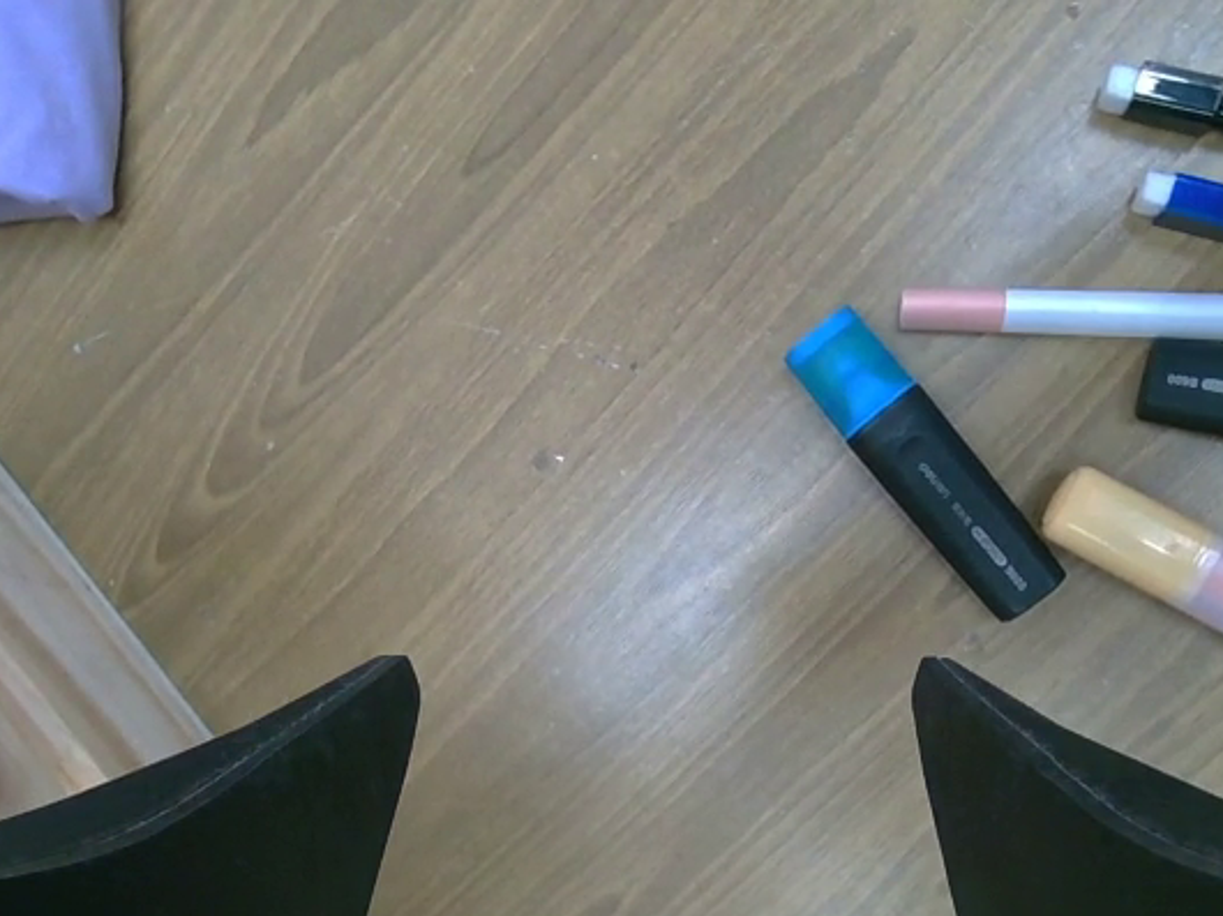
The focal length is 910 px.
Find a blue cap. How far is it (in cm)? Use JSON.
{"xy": [841, 363], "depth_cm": 26.9}
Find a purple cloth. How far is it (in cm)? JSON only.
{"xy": [35, 58], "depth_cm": 30.9}
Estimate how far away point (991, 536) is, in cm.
26.5
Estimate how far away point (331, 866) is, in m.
0.116
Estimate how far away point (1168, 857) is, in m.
0.071
